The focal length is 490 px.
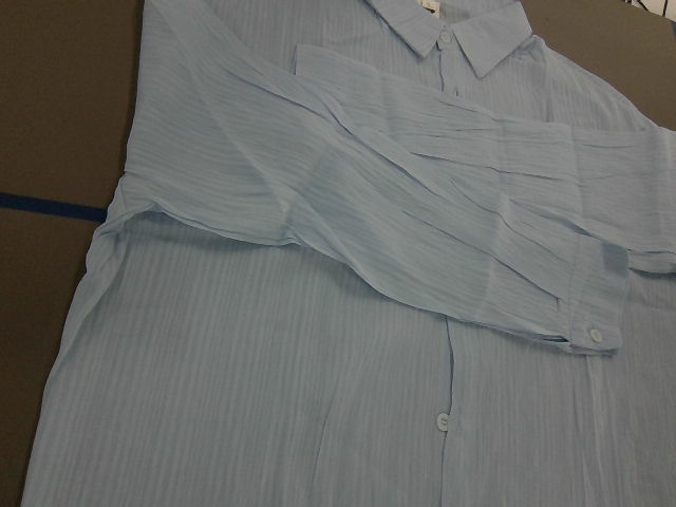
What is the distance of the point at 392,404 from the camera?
351mm

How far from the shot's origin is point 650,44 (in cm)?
61.5

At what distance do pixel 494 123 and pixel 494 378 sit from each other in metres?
0.244

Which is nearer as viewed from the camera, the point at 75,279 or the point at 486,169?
the point at 75,279

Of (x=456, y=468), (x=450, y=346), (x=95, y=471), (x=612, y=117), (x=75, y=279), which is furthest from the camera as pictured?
(x=612, y=117)

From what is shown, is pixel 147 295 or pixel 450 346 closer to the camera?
pixel 147 295

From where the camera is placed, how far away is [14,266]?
0.984 feet

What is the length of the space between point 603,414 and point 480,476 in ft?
0.436

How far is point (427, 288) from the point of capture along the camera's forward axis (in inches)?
15.29

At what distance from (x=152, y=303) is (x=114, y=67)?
18.3 centimetres

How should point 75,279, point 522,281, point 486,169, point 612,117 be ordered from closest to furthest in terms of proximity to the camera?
1. point 75,279
2. point 522,281
3. point 486,169
4. point 612,117

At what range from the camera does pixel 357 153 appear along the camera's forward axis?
405 mm

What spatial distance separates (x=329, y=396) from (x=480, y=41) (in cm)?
38.8

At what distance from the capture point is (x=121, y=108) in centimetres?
35.7

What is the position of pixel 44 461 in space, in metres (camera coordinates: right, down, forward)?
(-0.164, 0.115, 0.274)

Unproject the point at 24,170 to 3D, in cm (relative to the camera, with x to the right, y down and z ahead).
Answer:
(-20.5, -5.6, 32.0)

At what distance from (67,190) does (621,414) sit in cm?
46.4

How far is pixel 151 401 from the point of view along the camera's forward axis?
0.301 m

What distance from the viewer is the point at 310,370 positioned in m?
0.339

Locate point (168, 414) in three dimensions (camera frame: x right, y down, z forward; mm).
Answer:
(-105, 97, 302)

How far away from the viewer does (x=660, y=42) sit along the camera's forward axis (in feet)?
2.051

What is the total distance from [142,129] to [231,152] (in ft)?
0.211

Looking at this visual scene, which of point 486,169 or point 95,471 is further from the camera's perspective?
point 486,169
